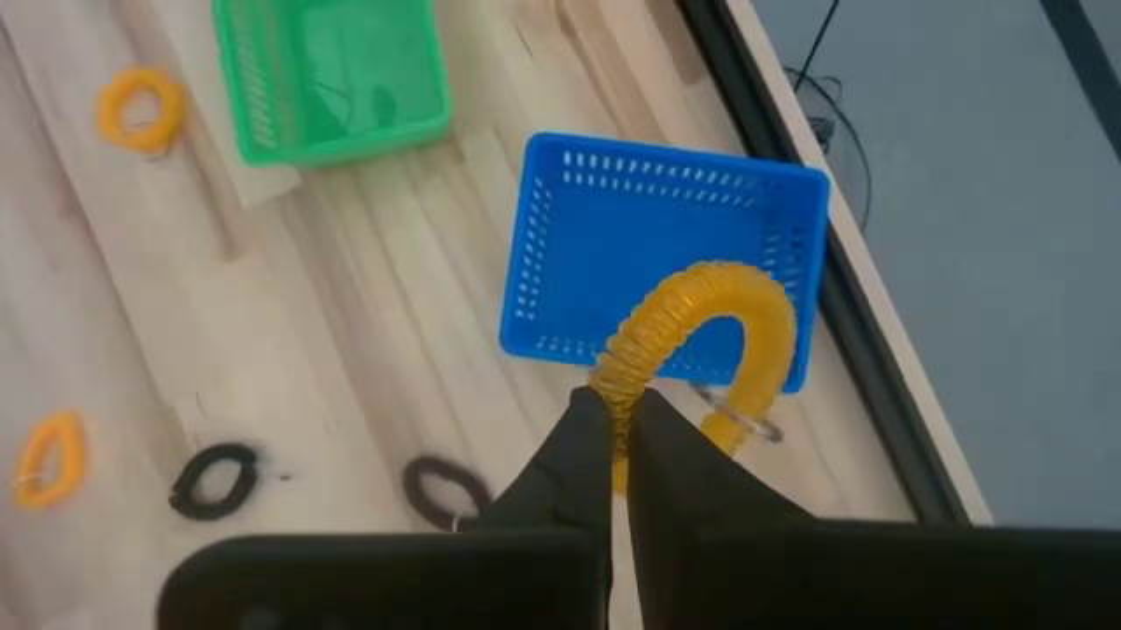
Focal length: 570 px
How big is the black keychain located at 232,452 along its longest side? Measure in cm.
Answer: 6 centimeters
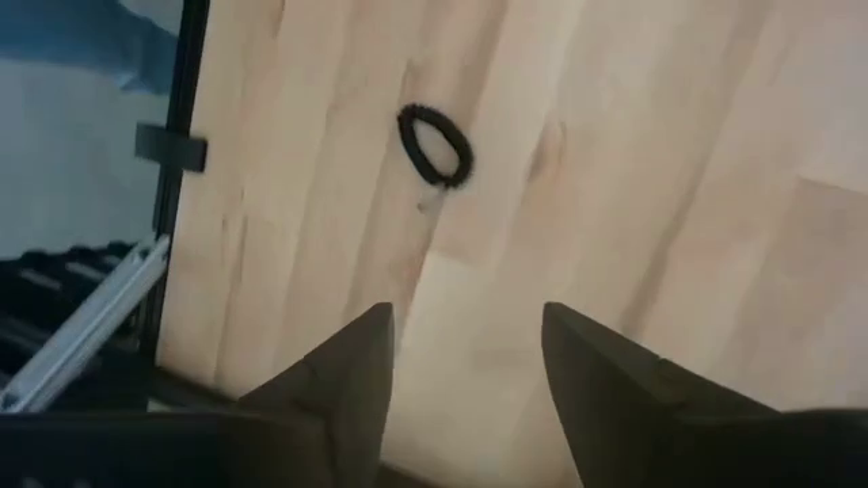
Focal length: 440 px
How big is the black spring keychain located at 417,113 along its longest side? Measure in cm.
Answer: 6 centimeters
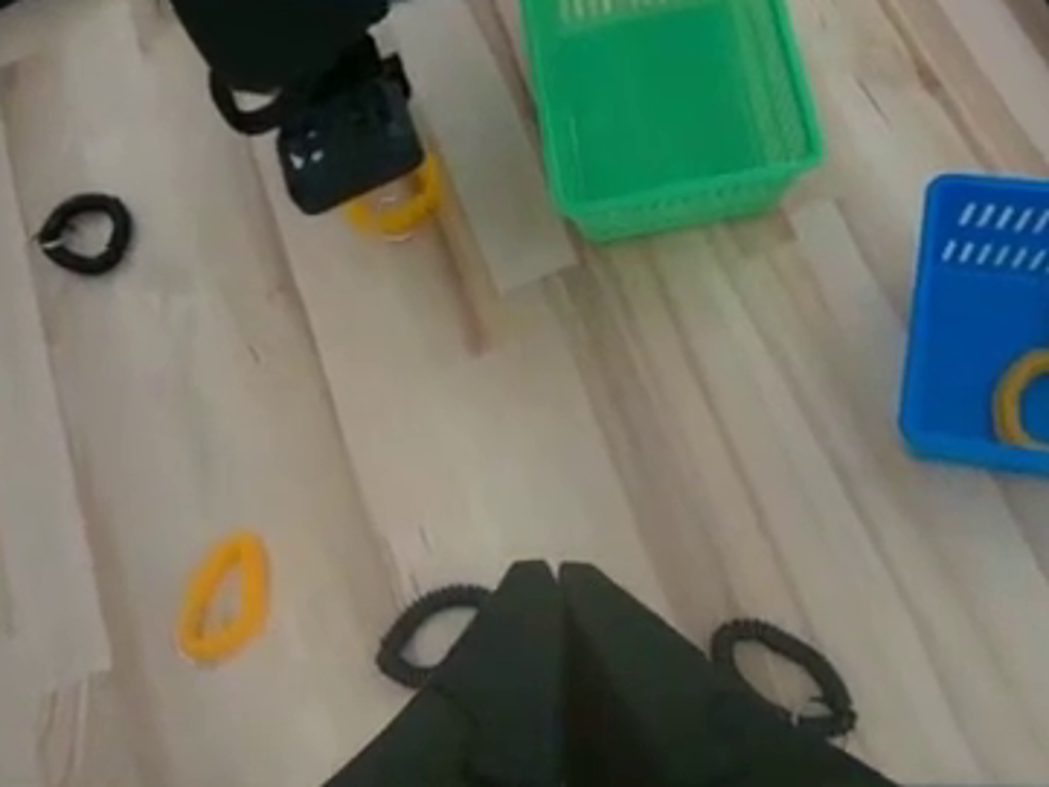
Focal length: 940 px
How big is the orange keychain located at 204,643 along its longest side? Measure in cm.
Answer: 5 centimeters
